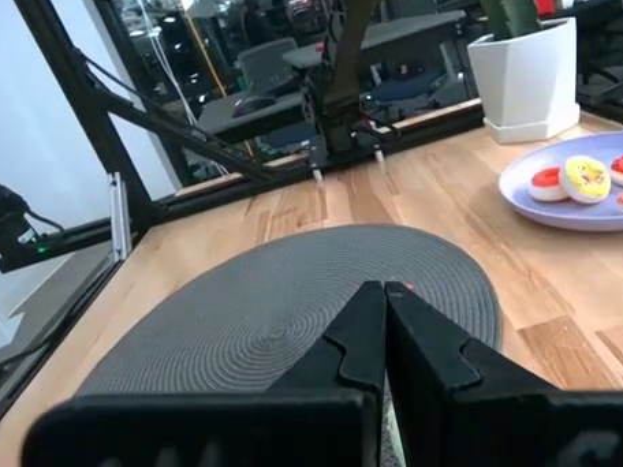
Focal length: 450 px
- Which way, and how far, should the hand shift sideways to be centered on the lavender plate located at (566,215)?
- Should be 19.4 centimetres right.
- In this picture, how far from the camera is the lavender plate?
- The lavender plate sits about 41.3 centimetres away.
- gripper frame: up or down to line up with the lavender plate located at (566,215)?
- Go down.
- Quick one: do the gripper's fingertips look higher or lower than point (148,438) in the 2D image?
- The gripper's fingertips are higher in the 2D image.
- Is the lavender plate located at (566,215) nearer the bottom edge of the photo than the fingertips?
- No.
